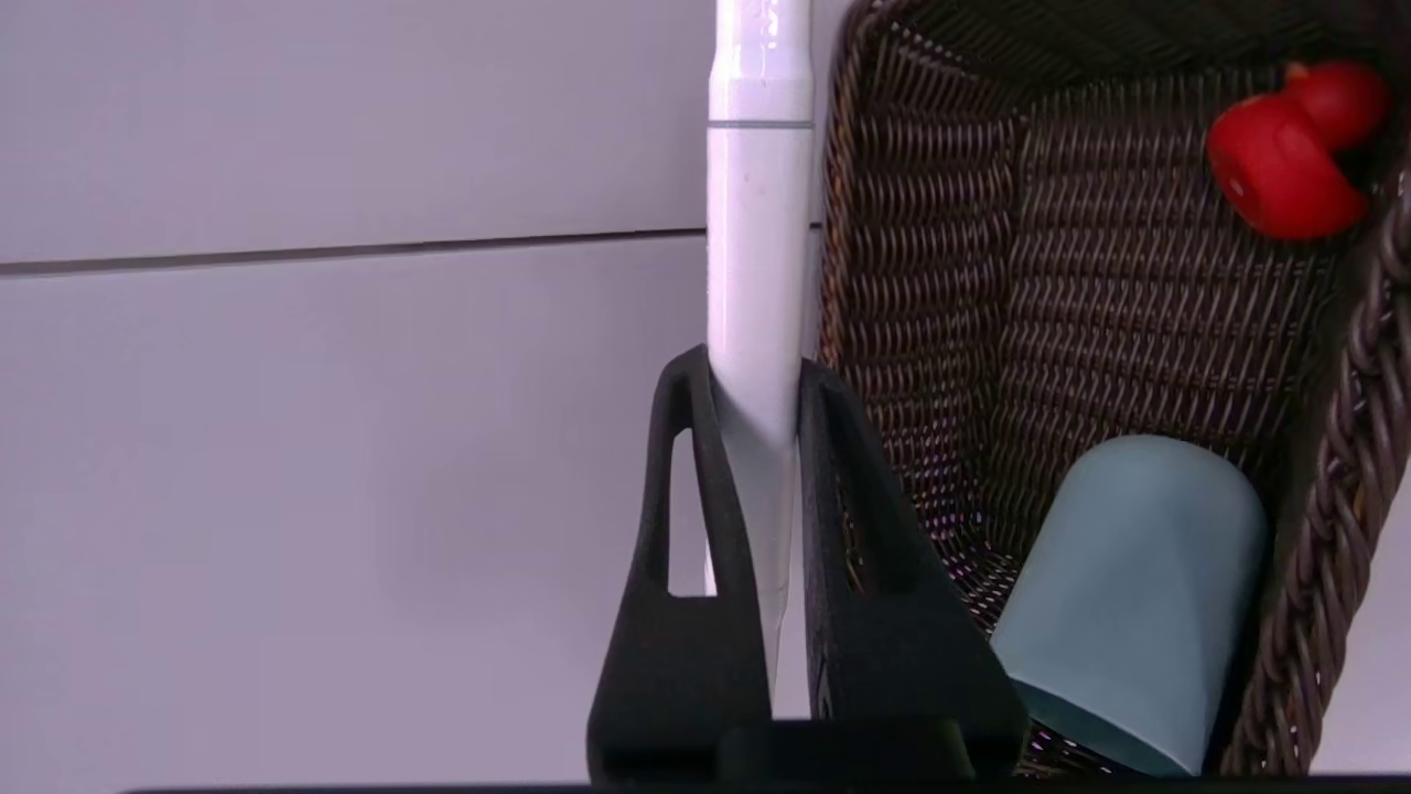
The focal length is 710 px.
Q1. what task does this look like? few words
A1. Moving a white stick by the basket, maybe picking or placing

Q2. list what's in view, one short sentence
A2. A black gripper holding a white cylindrical stick, a dark brown woven basket, a pale blue cup, and shiny red rounded items, with a pale surface behind.

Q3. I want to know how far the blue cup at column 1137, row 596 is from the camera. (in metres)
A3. about 0.231 metres

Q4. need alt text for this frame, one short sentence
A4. A black gripper holds a white stick beside a woven basket containing a pale blue cup and red items.

